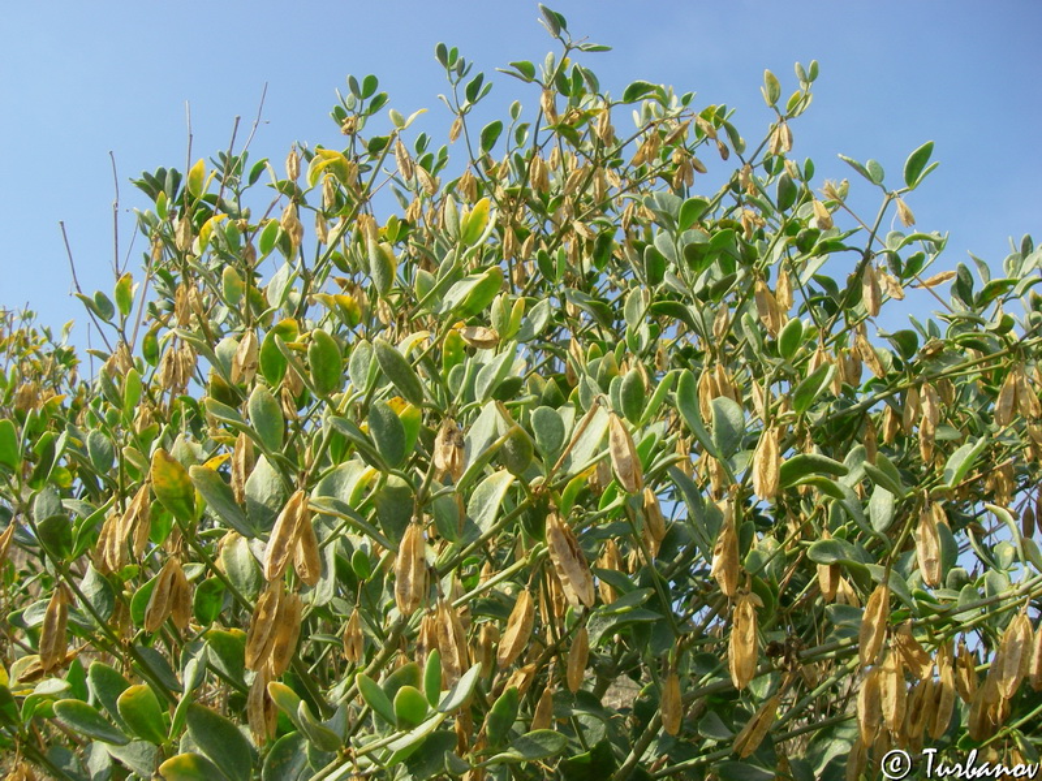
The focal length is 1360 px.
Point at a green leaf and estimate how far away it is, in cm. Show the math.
Location: (172, 486)
Edges: (156, 449), (188, 522)
Apparent span = sqrt((188 - 156)^2 + (522 - 449)^2) = 80 px
Actual span: about 2.4 cm
Depth = focal length * actual span / apparent span = 1360 * 2.4 / 80 = 40.8 cm
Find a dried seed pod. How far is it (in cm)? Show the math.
Location: (727, 553)
Edges: (726, 595), (728, 499)
Apparent span = sqrt((728 - 726)^2 + (595 - 499)^2) = 96 px
Actual span: about 3.0 cm
Depth = focal length * actual span / apparent span = 1360 * 3.0 / 96 = 42.5 cm
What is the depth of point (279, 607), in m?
0.395
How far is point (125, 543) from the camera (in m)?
0.456
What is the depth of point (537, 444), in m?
0.417
